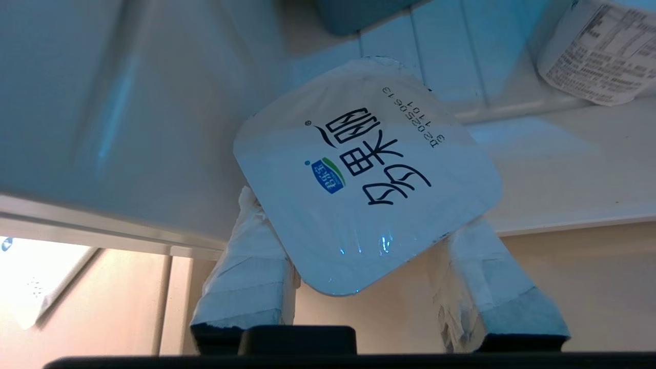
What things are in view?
A sealed cup with a printed lid held between two wrapped gripper fingers, another cup with printed text, a blue-grey item at the top, and pale shelf-like surfaces.

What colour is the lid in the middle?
The lid is white with dark lettering.

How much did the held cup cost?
The photo can't tell.

i need the depth for the spot at 528,18
Report lengths in m.
~0.169m

Is the distance from the camera to the labelled container located at 599,51 greater than the distance to the spot at 636,289?
no

